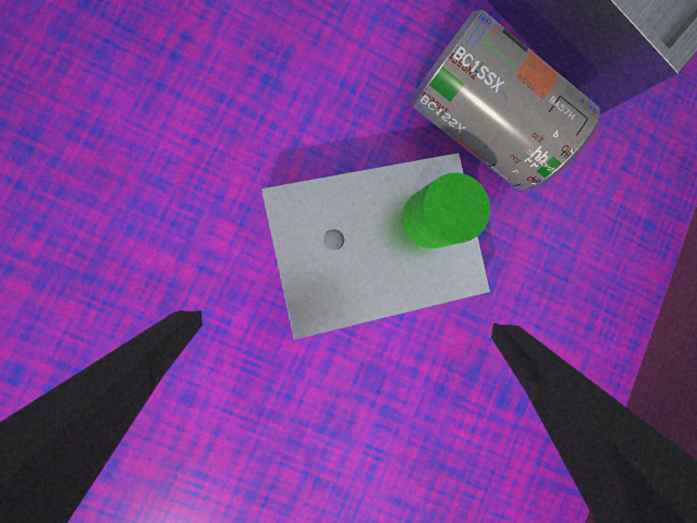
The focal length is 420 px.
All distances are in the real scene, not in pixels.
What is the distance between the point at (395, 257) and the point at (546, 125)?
13 cm
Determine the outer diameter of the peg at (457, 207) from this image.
4 cm
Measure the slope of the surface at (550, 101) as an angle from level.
3°
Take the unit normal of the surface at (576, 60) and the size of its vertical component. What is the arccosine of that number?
90°
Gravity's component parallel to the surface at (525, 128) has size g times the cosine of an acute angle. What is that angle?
53°
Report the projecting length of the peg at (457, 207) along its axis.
4 cm
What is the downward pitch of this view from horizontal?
80°
